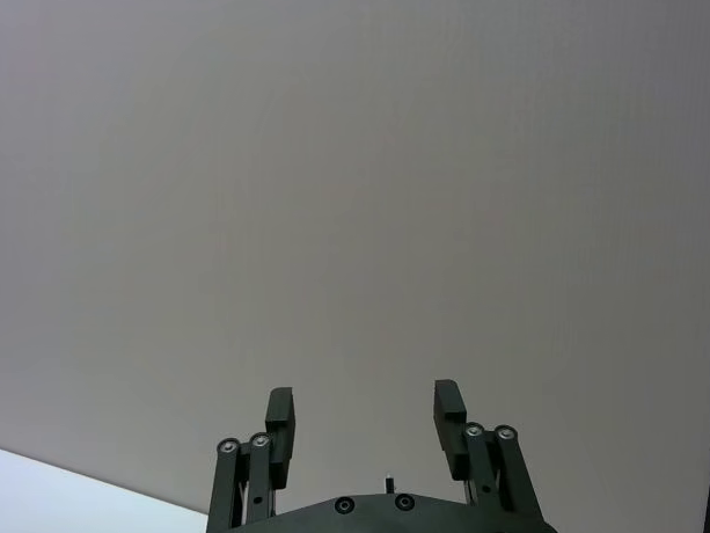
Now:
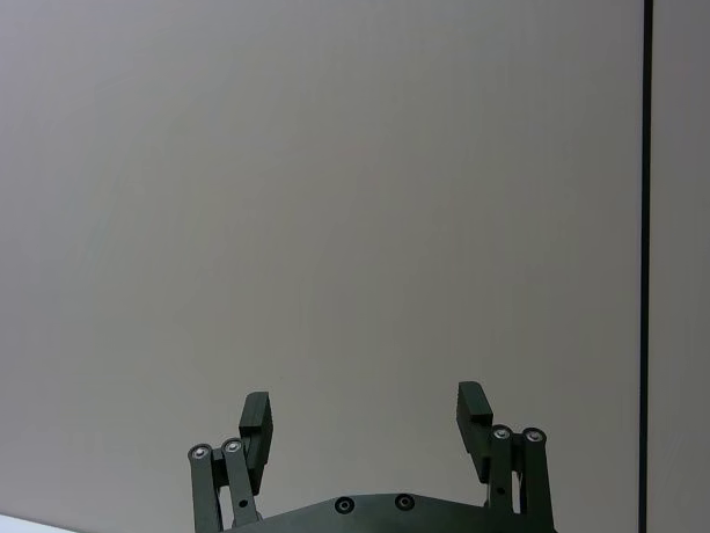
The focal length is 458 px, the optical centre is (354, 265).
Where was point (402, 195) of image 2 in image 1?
[459, 124]
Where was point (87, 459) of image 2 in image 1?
[96, 403]
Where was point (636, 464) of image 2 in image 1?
[708, 447]
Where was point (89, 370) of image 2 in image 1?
[101, 310]
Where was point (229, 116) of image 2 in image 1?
[265, 29]
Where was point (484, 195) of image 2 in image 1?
[558, 126]
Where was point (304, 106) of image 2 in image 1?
[351, 16]
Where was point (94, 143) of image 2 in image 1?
[113, 59]
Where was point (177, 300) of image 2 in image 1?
[197, 238]
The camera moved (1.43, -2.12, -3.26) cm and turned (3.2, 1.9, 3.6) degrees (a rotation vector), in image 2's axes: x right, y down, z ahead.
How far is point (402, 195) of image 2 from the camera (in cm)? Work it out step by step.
Same point in image 1: (459, 124)
Lens distortion: small
Without the rotation = (459, 124) rotated by (-3.2, -1.9, -3.6) degrees = (434, 147)
Disparity in y = 147 − 195 = -48 px
Pixels from centre = 147 − 265 = -118 px
Depth = (focal length × move down − pixels from centre × move ahead) ÷ disparity = (458 × (-2.12) − (-118) × (-3.26)) ÷ (-48) = (-970.96 − 384.68) ÷ (-48) = -1355.64 ÷ (-48) = 28.2 cm
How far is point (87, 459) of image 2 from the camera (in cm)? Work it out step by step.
Same point in image 1: (96, 403)
Lens distortion: small
Without the rotation = (96, 403) rotated by (-3.2, -1.9, -3.6) degrees = (81, 452)
Disparity in y = 452 − 459 = -7 px, too small to triangulate
Estimated depth ≈ 44.0 cm
